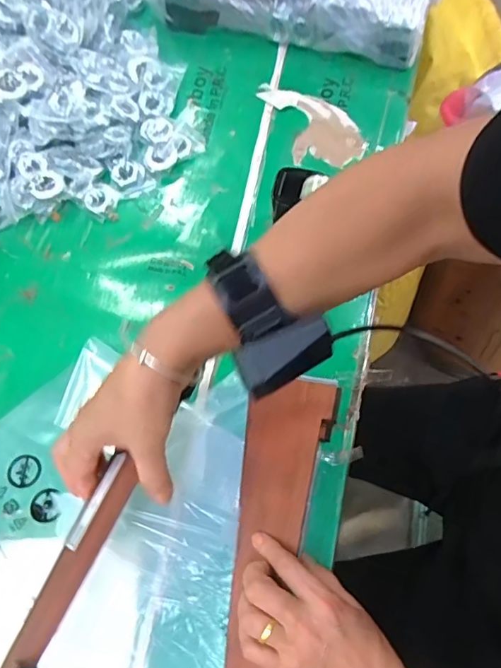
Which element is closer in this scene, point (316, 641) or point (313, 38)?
point (316, 641)

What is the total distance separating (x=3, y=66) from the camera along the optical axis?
641 mm

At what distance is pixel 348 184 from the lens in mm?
314

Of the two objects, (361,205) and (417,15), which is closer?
(361,205)

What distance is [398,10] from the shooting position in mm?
586

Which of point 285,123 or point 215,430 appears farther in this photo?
point 285,123

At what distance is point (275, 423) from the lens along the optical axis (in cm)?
42.7

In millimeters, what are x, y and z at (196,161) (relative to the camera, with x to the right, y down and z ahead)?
(-48, -166, 610)

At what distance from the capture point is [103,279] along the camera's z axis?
558 millimetres

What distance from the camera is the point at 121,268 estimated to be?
0.561 metres

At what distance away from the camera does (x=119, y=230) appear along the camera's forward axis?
23.16 inches

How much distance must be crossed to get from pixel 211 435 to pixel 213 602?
0.156 meters

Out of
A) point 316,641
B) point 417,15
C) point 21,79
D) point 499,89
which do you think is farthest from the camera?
point 499,89

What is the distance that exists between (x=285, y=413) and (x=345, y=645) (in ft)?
0.671

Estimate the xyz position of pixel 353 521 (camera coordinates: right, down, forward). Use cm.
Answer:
(23.2, 42.4, 96.0)

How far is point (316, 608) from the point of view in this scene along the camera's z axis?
313mm

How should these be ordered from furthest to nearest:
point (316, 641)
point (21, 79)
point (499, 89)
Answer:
point (499, 89) → point (21, 79) → point (316, 641)

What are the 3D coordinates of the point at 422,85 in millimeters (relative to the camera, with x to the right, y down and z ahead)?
(322, -408, 966)

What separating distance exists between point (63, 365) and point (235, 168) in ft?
0.926

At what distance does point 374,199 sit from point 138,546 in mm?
334

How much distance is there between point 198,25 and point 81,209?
0.255 metres

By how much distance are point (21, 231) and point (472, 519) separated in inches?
21.91

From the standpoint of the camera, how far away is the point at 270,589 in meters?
0.322
